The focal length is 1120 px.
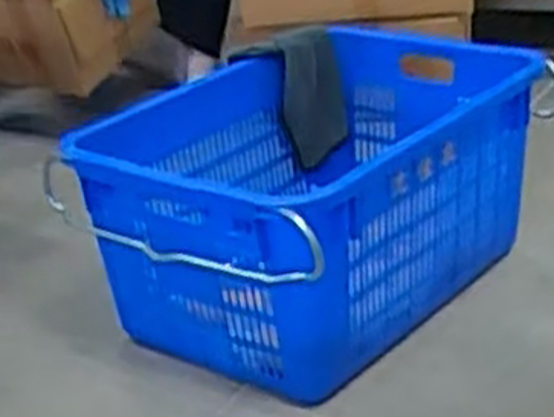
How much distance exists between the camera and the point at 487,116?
1489 mm

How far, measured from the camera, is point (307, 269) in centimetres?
125.6

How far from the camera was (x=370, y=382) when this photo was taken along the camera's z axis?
1396mm

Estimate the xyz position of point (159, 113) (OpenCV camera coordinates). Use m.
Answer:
(-0.169, -0.136, 1.613)

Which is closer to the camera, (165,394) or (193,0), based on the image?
(165,394)

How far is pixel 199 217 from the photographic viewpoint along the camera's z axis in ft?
4.358

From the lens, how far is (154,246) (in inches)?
54.56

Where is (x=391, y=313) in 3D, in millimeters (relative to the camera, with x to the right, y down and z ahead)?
(151, 139, 1470)

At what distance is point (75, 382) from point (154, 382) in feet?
0.344

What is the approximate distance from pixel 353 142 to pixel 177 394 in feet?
1.994

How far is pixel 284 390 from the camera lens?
141.1 cm

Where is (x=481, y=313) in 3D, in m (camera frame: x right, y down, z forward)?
(0.278, 0.143, 1.517)

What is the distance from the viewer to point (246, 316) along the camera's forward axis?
1.368m

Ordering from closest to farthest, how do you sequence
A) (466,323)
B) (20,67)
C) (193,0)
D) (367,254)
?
(367,254) < (466,323) < (20,67) < (193,0)

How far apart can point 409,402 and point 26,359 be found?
528 millimetres

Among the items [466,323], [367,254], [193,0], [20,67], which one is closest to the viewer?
[367,254]

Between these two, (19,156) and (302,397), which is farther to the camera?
(19,156)

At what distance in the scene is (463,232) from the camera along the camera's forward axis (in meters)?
1.564

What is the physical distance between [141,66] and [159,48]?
3.37 inches

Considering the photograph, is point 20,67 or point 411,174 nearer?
point 411,174

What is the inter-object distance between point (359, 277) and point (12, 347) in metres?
0.526

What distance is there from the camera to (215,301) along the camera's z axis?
1.385 m

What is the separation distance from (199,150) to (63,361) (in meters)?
0.370
